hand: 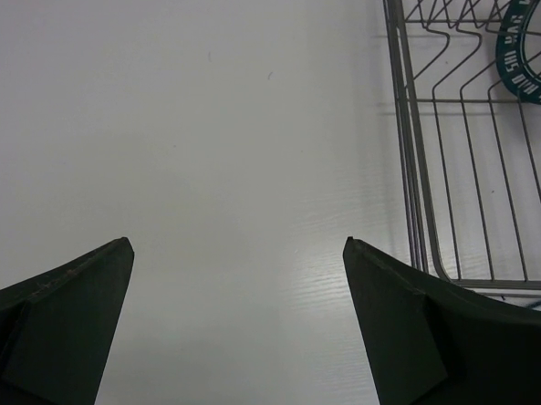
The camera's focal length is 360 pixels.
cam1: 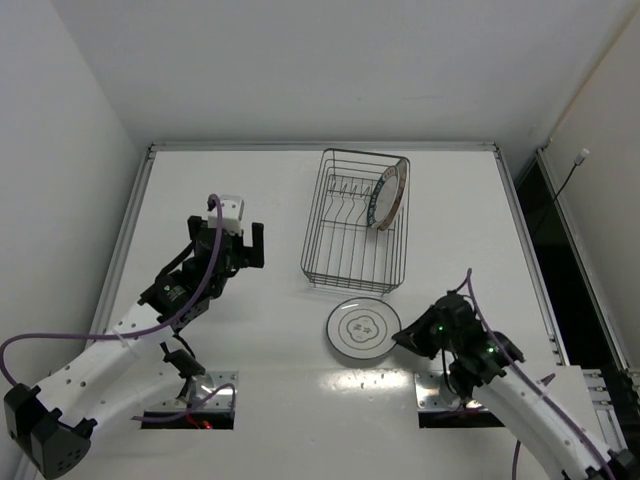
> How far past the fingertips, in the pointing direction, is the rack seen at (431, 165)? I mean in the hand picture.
0.195 metres
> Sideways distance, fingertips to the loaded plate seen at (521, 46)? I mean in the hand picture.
right 0.308 metres
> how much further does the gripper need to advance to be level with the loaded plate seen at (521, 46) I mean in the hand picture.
0.300 metres
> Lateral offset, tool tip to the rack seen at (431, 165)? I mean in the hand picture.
right 0.203 metres
